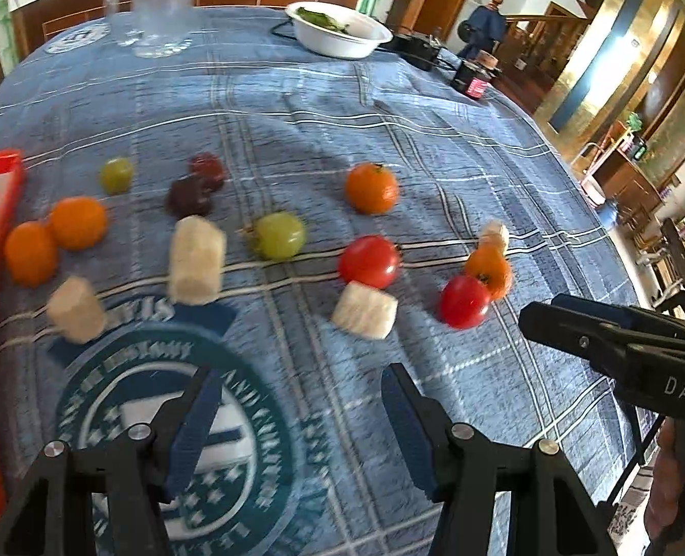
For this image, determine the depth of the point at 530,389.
18.4 cm or so.
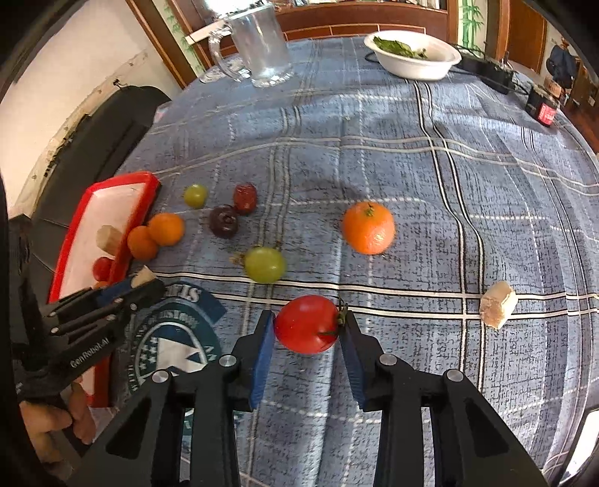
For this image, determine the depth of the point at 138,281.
16.7 cm or so.
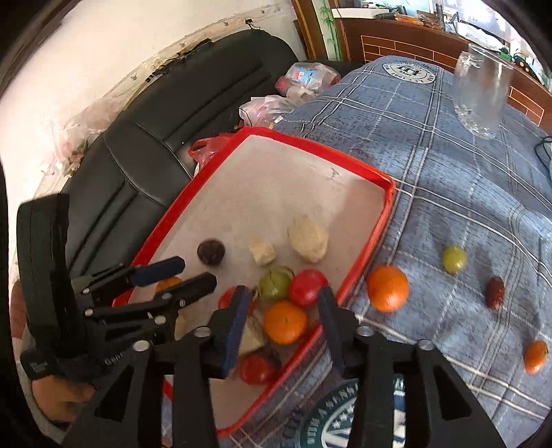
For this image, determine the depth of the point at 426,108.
24.6 cm or so.
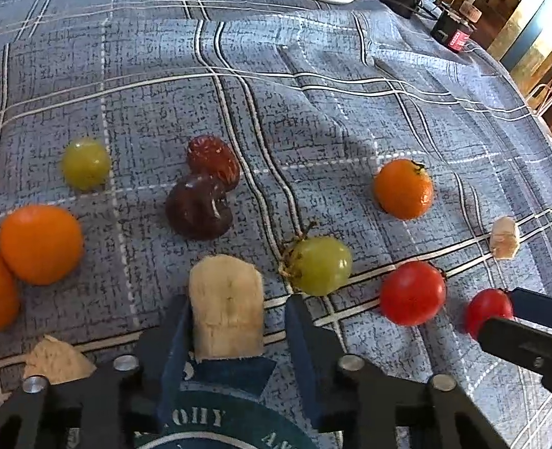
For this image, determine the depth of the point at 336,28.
24.9 cm or so.
